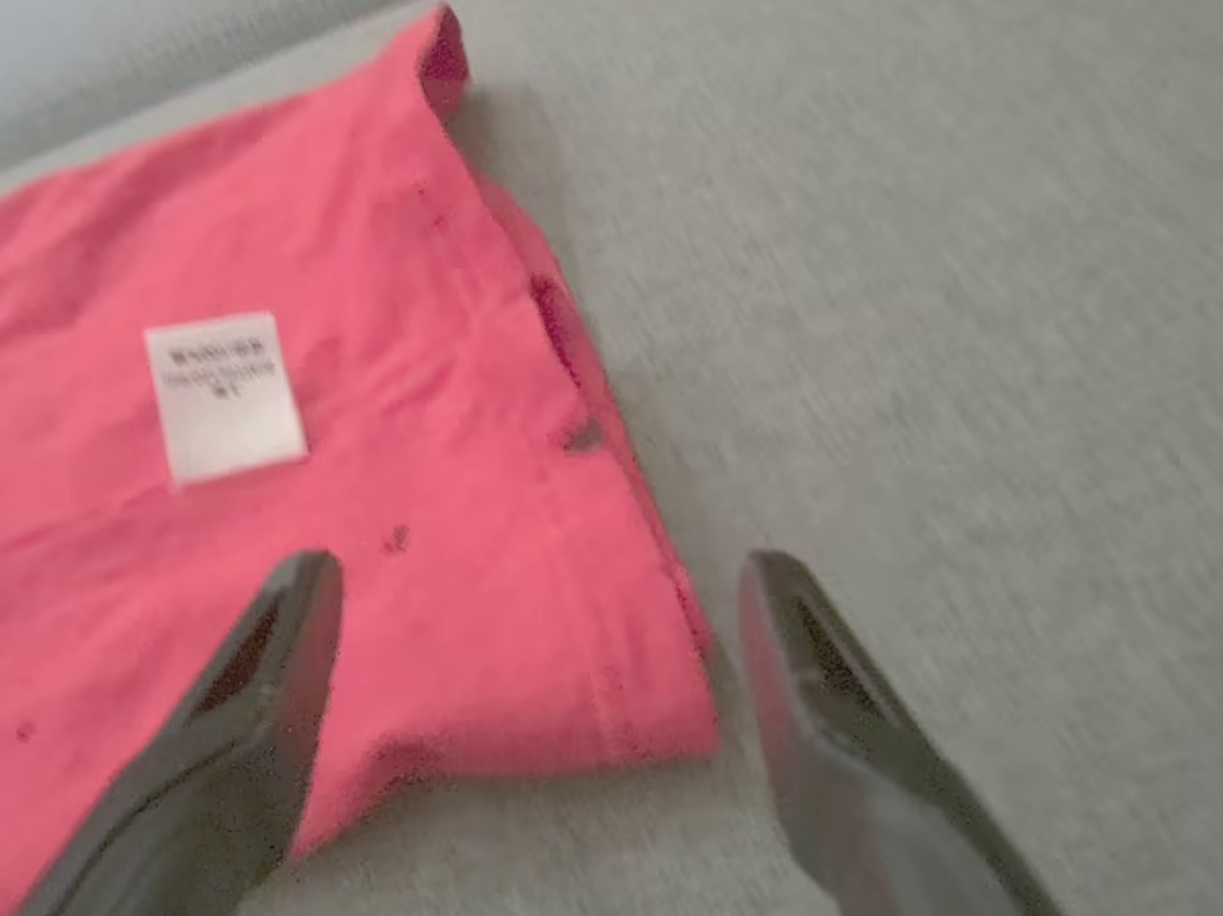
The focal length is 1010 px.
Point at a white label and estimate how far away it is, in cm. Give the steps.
Position in the image: (220, 367)
Edges: (208, 322), (241, 470)
Span in the image = √((241 − 208)² + (470 − 322)²) = 152 px
Real span ≈ 3.1 cm
Depth = focal length × real span ÷ span in the image = 1010 × 3.1 ÷ 152 = 20.6 cm
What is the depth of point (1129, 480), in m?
0.160
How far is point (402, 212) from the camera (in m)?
0.226
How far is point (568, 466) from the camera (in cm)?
17.4
